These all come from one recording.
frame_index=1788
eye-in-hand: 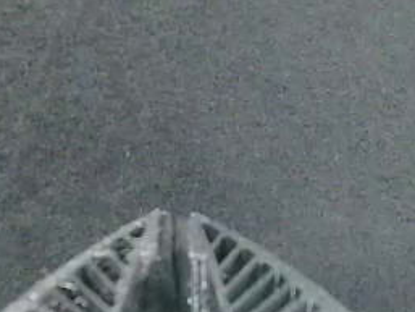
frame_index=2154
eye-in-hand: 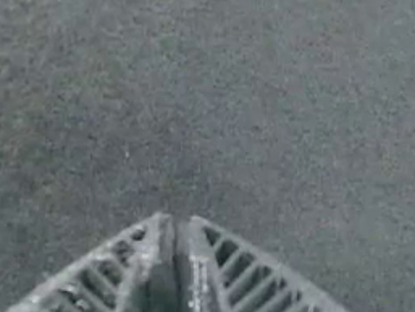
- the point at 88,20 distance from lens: 24.5 centimeters
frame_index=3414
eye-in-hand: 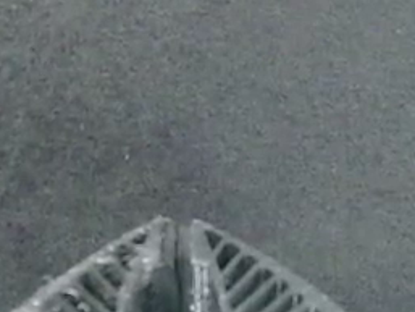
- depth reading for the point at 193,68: 20.9 centimeters
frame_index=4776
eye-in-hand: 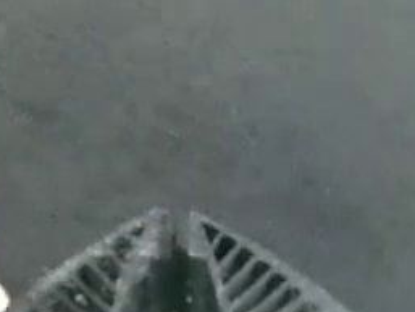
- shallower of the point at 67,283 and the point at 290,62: The point at 67,283
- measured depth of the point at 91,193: 17.5 centimeters
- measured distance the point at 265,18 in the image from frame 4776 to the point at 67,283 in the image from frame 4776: 12.0 centimeters
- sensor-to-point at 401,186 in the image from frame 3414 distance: 20.4 centimeters
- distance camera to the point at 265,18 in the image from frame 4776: 20.6 centimeters
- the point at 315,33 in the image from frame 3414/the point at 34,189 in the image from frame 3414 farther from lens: The point at 315,33 in the image from frame 3414
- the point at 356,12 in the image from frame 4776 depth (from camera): 21.3 centimeters
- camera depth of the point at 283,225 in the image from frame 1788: 20.8 centimeters
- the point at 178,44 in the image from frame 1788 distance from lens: 23.7 centimeters
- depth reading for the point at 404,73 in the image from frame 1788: 24.5 centimeters
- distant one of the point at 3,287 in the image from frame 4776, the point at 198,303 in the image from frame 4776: The point at 3,287 in the image from frame 4776
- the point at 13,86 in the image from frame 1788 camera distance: 22.1 centimeters
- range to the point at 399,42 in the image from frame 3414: 22.7 centimeters
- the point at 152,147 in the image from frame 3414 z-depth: 19.6 centimeters
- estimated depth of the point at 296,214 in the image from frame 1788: 21.0 centimeters
